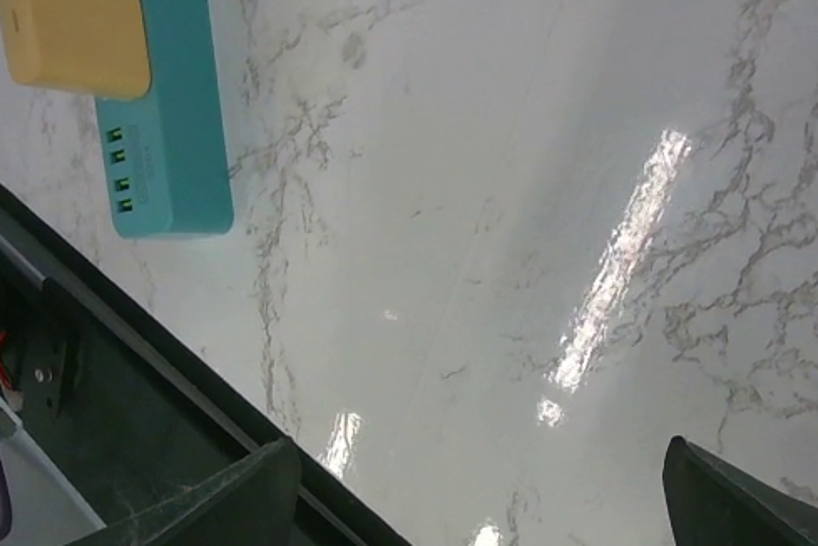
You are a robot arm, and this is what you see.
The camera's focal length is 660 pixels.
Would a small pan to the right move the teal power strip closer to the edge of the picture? Yes
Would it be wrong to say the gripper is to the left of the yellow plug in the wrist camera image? Yes
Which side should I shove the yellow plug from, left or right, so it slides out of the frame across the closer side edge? Right
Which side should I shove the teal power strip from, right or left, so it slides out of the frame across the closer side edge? Right
